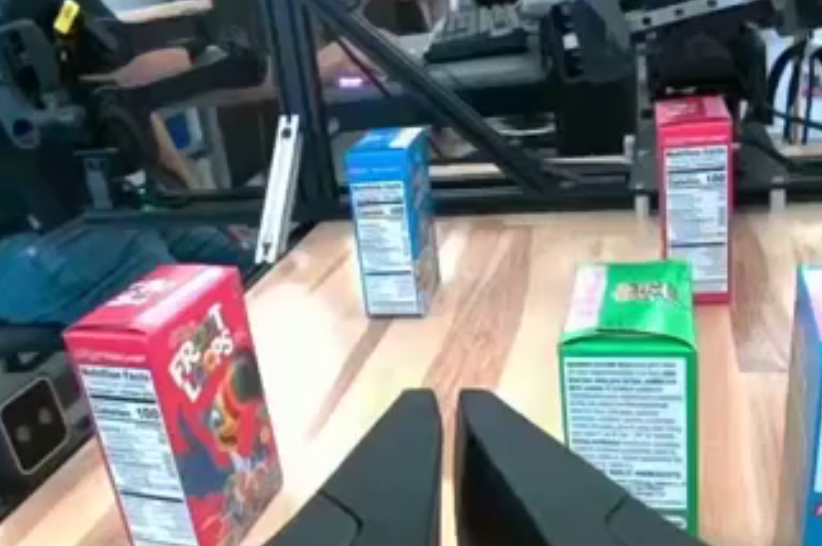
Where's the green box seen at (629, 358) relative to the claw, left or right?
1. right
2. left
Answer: 1
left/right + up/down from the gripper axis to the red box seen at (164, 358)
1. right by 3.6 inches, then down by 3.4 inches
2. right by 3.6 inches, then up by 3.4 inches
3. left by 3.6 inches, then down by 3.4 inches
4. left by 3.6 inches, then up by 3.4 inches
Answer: 3
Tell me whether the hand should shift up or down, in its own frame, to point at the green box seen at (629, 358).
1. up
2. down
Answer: 2
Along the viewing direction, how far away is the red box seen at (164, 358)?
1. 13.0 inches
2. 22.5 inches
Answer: 1
